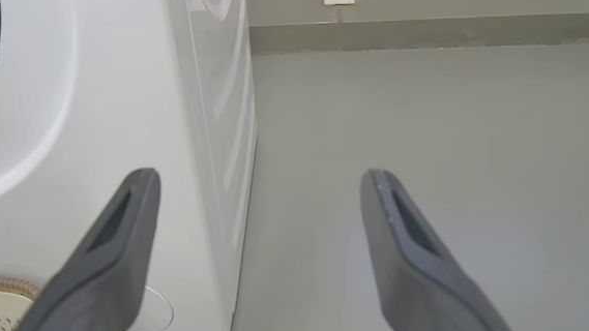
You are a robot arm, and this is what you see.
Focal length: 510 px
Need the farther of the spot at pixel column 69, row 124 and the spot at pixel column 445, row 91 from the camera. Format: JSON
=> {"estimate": "spot at pixel column 445, row 91"}
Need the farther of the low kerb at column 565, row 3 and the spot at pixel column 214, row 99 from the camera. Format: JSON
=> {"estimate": "low kerb at column 565, row 3"}
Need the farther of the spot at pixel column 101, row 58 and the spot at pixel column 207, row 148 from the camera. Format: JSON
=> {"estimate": "spot at pixel column 207, row 148"}
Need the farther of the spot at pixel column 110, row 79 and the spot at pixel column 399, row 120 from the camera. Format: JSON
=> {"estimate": "spot at pixel column 399, row 120"}
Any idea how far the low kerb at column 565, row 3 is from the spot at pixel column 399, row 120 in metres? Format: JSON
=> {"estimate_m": 0.504}
